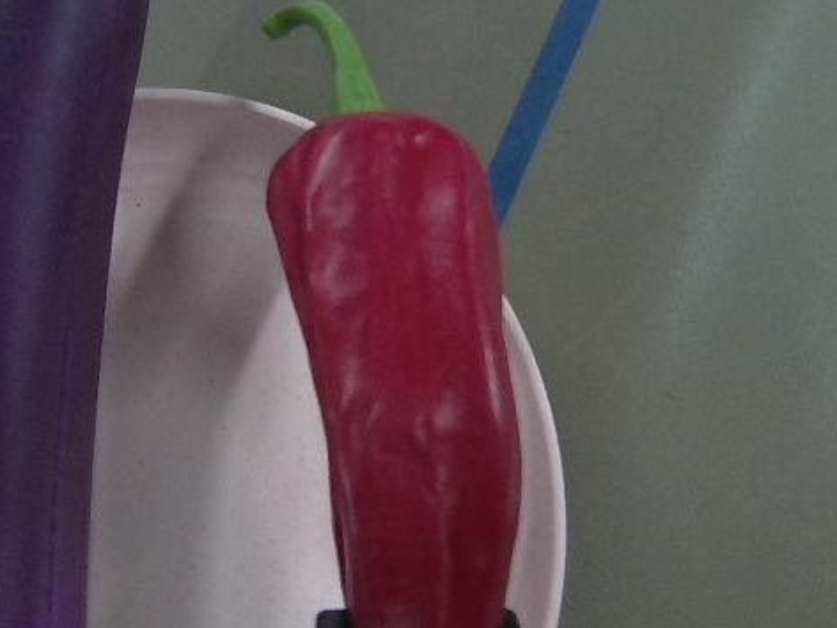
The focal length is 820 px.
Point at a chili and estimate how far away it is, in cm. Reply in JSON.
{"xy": [403, 369], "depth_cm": 11.4}
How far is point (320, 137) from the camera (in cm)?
13.1
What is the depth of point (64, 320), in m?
0.170
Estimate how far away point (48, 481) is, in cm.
16.4
